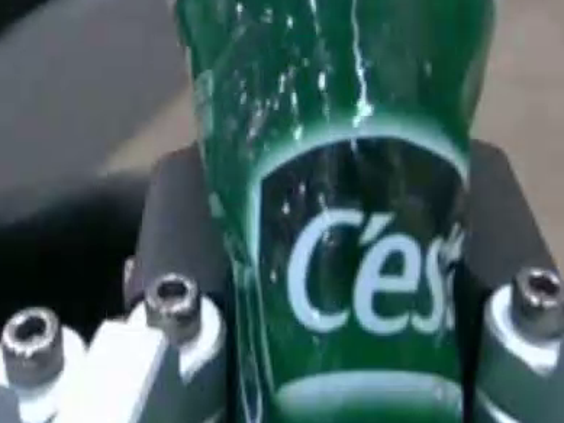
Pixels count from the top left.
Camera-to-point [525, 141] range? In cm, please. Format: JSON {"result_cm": 88.3}
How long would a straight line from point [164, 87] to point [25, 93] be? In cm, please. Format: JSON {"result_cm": 23.7}
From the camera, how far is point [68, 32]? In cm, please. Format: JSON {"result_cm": 93.8}
